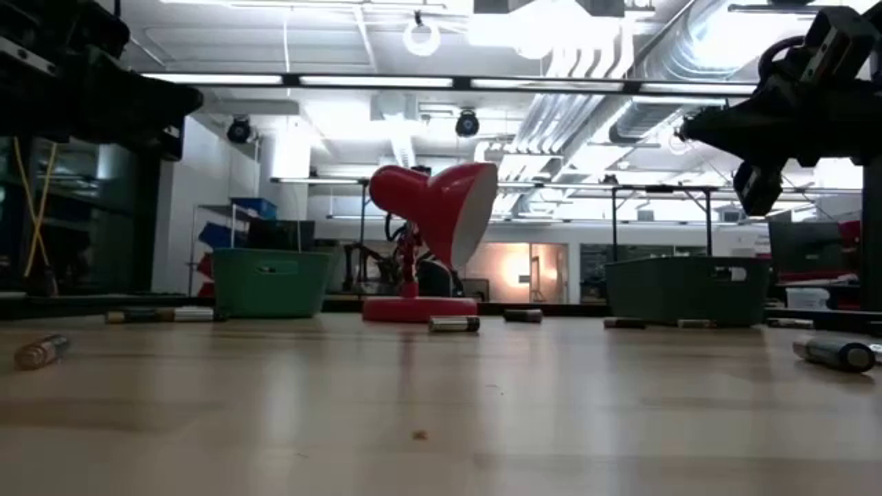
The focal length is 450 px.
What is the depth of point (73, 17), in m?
0.351
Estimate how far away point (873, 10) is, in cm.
39.2
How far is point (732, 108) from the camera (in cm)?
39.8
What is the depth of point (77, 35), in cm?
35.9
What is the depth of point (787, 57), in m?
0.418
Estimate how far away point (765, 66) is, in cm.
43.1
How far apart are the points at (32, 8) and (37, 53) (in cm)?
8.2
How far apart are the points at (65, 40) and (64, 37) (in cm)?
0.2
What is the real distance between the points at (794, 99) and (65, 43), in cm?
58.2
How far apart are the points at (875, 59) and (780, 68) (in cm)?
6.8
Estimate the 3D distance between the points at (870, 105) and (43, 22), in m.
0.655
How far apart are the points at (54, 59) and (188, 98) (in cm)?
9.7
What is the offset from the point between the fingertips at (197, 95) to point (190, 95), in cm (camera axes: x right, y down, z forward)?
-0.3, 0.2, -0.5
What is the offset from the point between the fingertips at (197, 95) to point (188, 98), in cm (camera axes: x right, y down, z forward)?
-0.5, 0.4, -0.5
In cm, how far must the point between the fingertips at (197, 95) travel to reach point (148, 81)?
3.5
